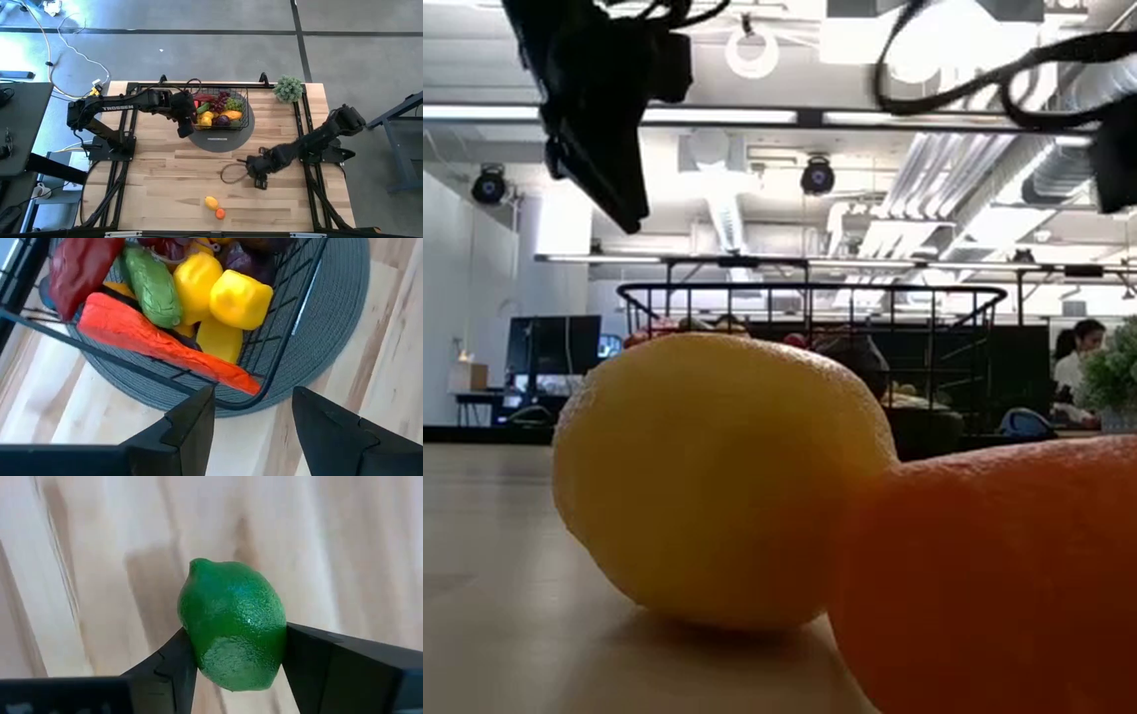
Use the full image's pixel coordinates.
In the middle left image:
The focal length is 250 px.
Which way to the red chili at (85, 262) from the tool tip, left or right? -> Left!
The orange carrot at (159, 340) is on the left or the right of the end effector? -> Confirmed: left.
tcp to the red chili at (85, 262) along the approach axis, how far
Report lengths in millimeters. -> Approximately 95 millimeters.
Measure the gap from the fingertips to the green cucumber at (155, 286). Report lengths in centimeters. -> About 11.6 centimeters from the green cucumber at (155, 286).
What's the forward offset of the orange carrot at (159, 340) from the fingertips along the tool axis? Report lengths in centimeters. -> Looks like 6.8 centimeters.
